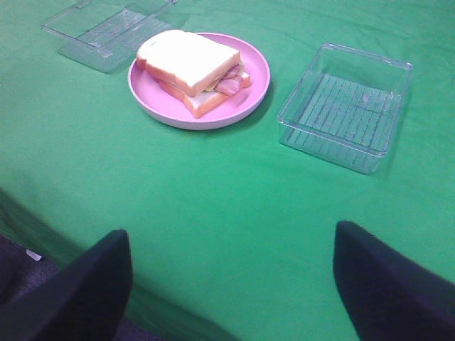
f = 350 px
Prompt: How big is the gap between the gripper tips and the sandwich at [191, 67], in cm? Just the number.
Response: 40.0

